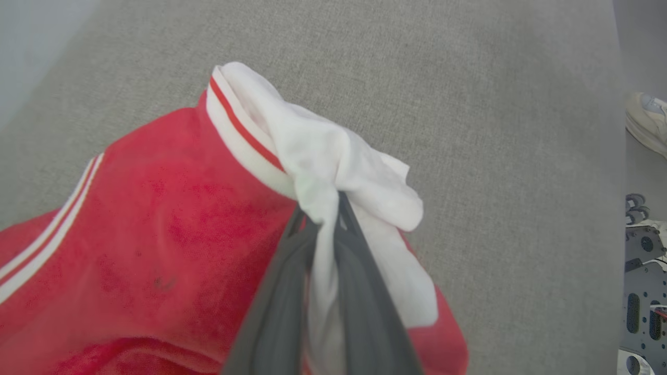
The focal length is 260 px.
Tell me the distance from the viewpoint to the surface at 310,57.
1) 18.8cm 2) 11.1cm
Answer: 1) 18.8cm
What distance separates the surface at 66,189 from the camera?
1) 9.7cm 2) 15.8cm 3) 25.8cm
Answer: 2) 15.8cm
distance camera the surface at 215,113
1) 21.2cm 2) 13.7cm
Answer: 2) 13.7cm
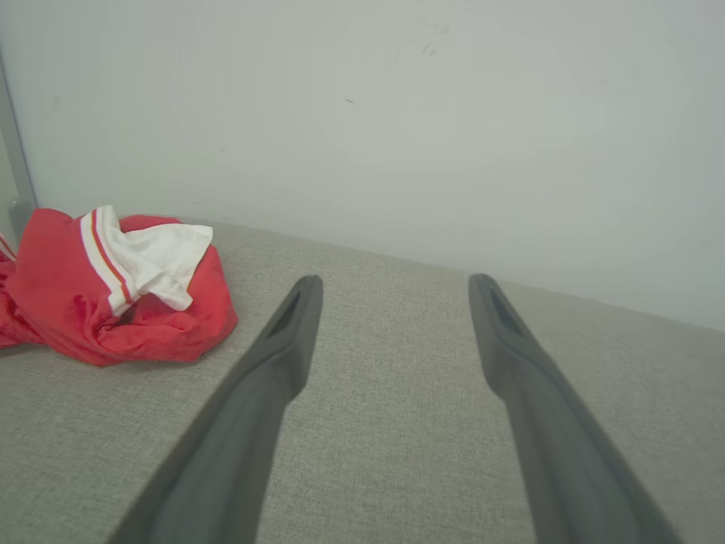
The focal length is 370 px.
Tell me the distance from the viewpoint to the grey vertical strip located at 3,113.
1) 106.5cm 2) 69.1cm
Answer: 2) 69.1cm
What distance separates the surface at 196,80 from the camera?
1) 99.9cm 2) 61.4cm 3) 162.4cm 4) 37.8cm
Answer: 2) 61.4cm
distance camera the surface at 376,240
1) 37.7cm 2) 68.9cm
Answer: 2) 68.9cm
